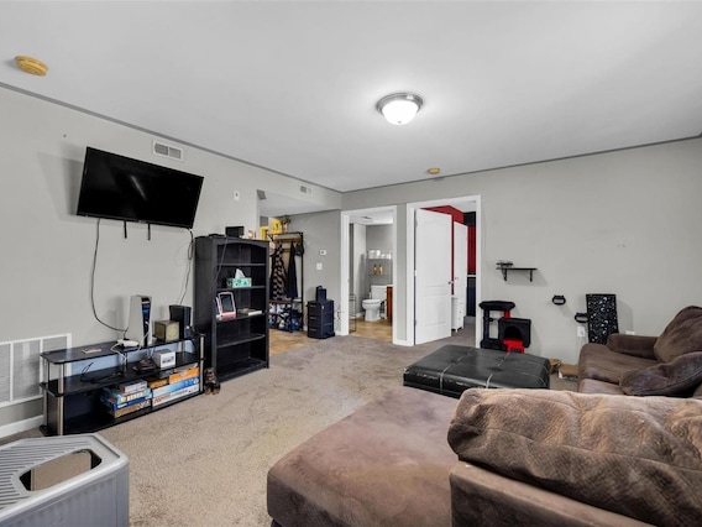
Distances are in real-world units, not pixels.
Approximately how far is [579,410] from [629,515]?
21 cm

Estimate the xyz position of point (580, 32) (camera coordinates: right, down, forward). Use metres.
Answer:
(1.28, -1.29, 1.84)

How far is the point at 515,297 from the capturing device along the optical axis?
13.9ft

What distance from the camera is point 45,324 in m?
2.50

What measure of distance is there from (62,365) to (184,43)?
230cm

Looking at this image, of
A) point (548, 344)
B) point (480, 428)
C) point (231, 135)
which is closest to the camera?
point (480, 428)

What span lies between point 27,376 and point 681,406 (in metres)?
3.65

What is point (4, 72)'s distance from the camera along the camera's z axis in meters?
2.18

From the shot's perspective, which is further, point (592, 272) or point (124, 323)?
point (592, 272)

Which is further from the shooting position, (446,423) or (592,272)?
(592,272)

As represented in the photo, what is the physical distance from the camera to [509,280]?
428cm

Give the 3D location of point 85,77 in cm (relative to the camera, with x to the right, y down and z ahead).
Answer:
(-184, -129, 224)

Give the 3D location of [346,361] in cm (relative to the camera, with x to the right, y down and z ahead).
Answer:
(-6, 126, 418)

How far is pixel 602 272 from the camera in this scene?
3.73m

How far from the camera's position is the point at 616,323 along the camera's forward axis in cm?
355

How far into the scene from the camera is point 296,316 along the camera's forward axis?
6.13 meters

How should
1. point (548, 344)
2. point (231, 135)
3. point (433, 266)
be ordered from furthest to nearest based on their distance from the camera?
point (433, 266) → point (548, 344) → point (231, 135)

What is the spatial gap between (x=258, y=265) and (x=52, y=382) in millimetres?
2144

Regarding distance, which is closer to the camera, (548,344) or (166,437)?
(166,437)

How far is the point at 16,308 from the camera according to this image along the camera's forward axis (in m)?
2.38

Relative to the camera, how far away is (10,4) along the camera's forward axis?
1.63 meters

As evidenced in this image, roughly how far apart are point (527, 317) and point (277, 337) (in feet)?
12.7

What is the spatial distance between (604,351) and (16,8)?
181 inches
